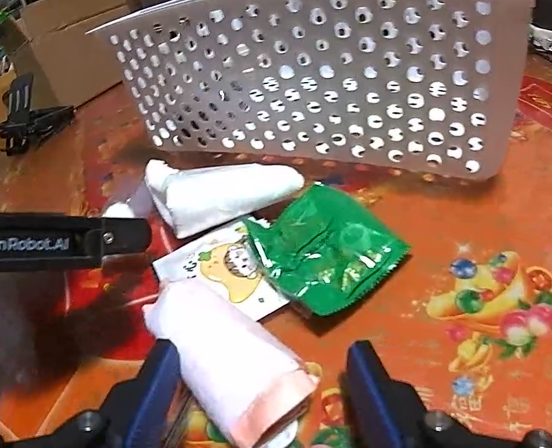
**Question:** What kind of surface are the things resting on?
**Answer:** They are on a shiny orange-red surface with colourful printed pictures on it.

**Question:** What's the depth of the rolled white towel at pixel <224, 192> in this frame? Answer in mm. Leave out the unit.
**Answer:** 196

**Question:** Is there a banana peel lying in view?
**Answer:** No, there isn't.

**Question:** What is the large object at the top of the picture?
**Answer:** A pale basket with holes

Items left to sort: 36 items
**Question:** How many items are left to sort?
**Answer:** 36 items

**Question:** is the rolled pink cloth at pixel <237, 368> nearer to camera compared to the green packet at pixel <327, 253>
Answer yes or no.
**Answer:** Yes.

